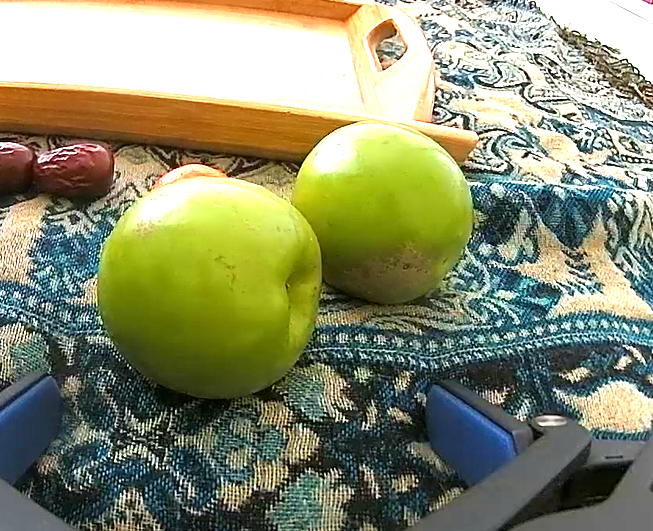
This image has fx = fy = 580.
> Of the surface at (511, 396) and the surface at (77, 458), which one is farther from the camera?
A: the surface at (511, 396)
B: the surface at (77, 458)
A
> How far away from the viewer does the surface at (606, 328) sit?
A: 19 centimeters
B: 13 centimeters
A
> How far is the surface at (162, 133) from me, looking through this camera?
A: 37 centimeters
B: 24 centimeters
B
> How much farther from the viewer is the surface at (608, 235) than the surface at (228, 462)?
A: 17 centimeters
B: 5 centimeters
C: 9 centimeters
C
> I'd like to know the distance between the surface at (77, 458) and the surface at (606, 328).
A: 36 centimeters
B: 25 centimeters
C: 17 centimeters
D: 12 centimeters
C
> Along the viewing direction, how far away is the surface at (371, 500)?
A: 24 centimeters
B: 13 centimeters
B
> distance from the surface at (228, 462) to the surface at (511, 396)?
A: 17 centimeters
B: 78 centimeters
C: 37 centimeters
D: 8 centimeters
D
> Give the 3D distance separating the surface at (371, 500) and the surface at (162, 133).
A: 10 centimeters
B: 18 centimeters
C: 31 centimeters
B
